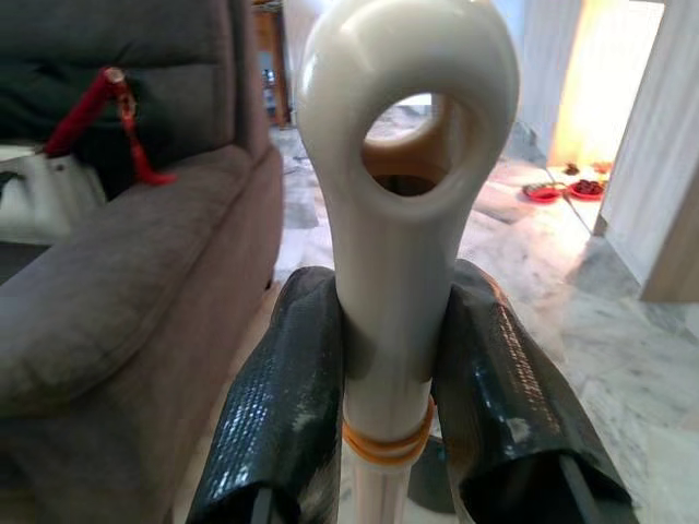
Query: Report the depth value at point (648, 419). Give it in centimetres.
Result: Point (648, 419) sits about 104 cm away.
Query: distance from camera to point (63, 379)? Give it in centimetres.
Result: 48 cm, roughly.
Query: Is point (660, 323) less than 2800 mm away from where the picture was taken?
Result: Yes
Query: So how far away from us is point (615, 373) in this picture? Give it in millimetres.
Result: That's 1162 mm.
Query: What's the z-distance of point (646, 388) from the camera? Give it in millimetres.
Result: Point (646, 388) sits about 1121 mm away.
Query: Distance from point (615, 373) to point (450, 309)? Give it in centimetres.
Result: roughly 131 cm
